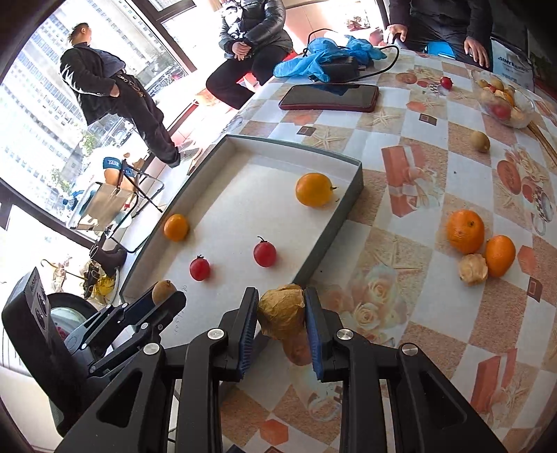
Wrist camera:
Q: How far away does the tray at (238,197) sit from the point where this was shot?
A: 10.4 in
Q: I'm curious how wide the cherry tomato at (264,252) is.
A: 0.8 in
Q: depth of the cherry tomato at (264,252)
A: 7.7 in
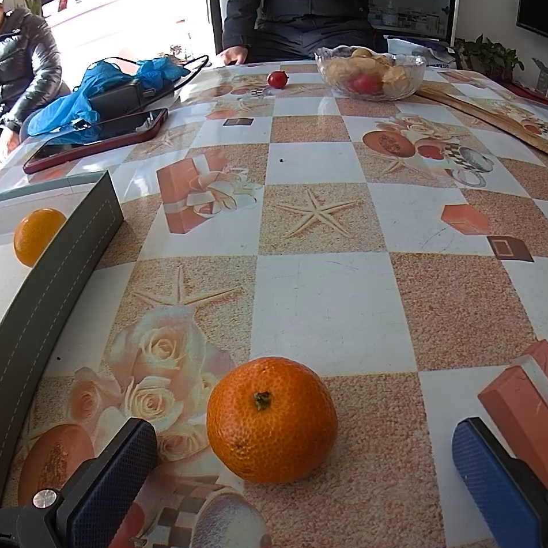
Q: How far away does the dimpled round orange mandarin at (272,421) sit from the point where this was shot?
A: 3.5 in
Q: I'm curious how wide the dimpled round orange mandarin at (272,421) is.
A: 1.4 in
Q: depth of the small yellow fruit at (38,229)
A: 5.8 in
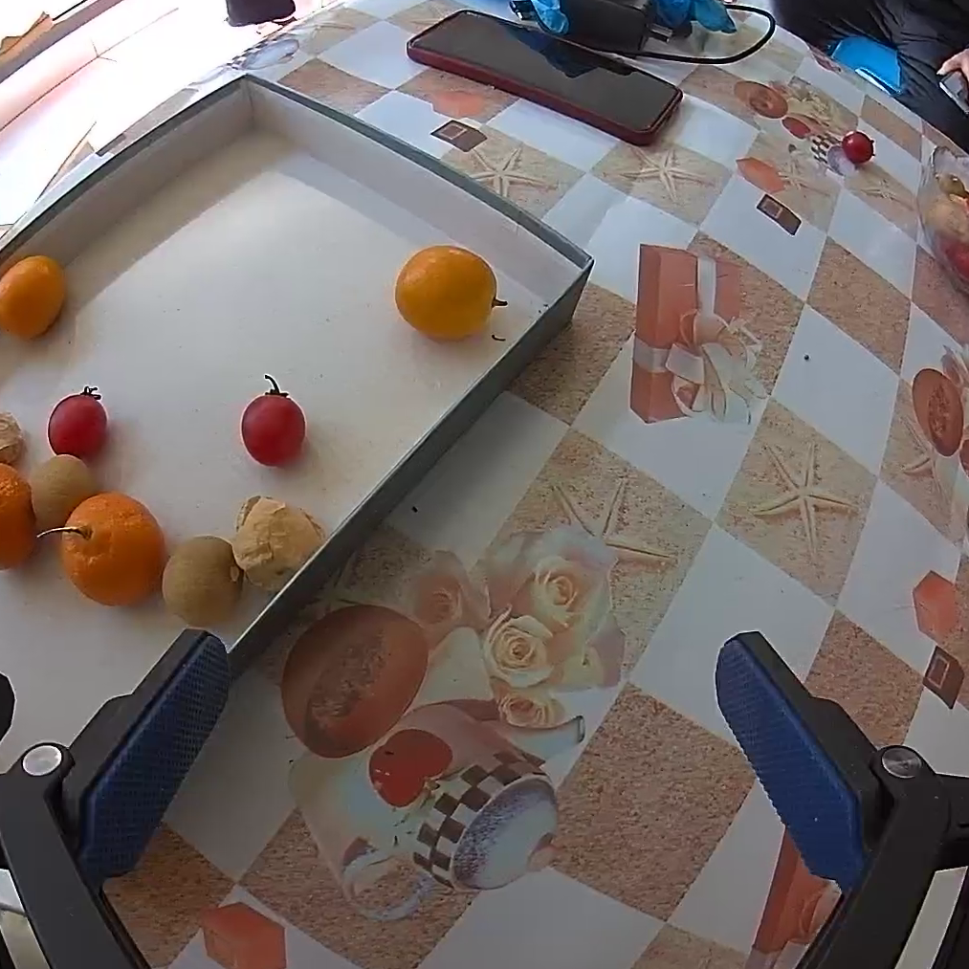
Q: How far away does the cherry tomato at (270,422) sit from the point where this was shot?
A: 7.2 in
Q: depth of the phone at (530,64)
A: 11.4 in
